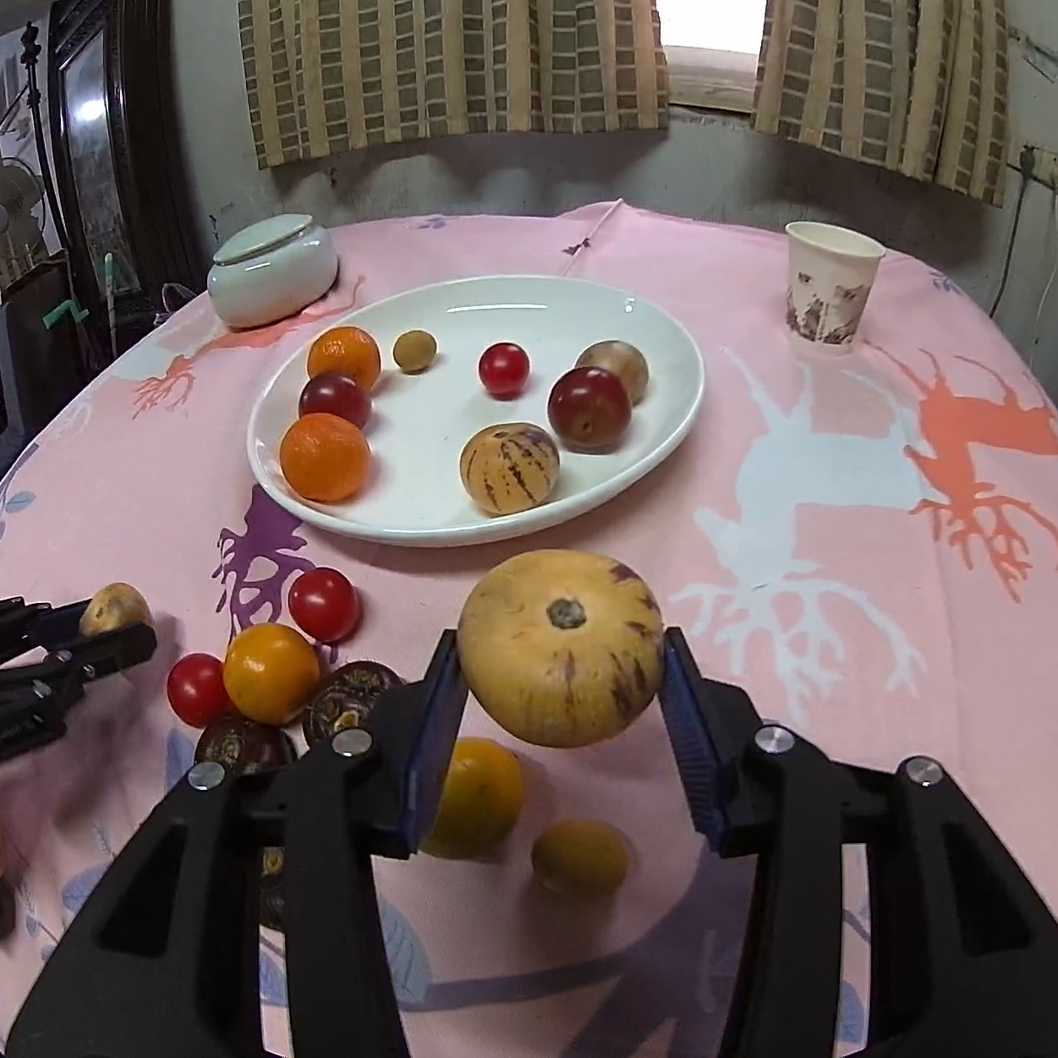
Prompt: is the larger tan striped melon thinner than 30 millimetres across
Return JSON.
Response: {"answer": false}

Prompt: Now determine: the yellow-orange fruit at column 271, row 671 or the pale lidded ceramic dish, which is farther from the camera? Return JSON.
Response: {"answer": "pale lidded ceramic dish"}

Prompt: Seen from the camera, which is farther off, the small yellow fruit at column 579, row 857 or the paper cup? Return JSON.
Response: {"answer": "paper cup"}

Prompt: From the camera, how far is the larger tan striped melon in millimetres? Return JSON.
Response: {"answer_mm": 96}

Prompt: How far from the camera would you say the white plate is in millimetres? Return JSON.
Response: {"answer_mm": 314}

